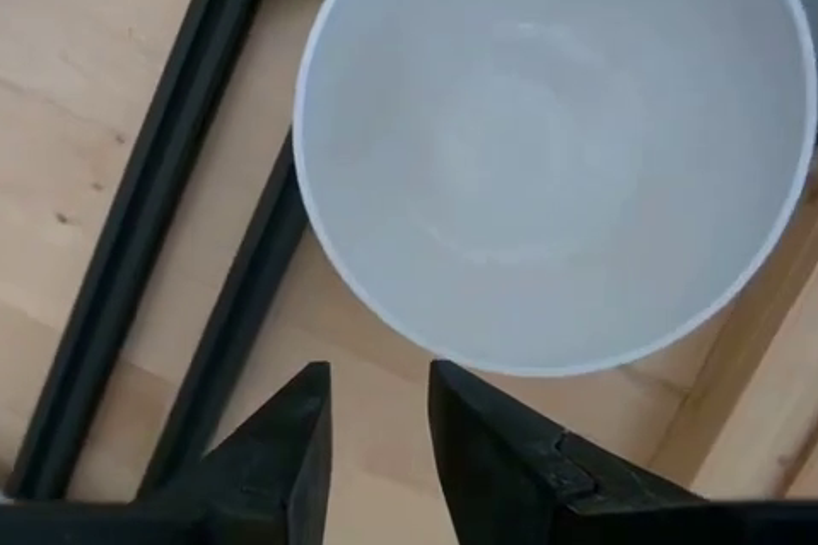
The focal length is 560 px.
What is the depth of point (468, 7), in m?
0.198
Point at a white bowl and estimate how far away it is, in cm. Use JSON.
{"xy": [552, 168], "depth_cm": 22.4}
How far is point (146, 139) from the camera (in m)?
0.214
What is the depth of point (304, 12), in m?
0.221
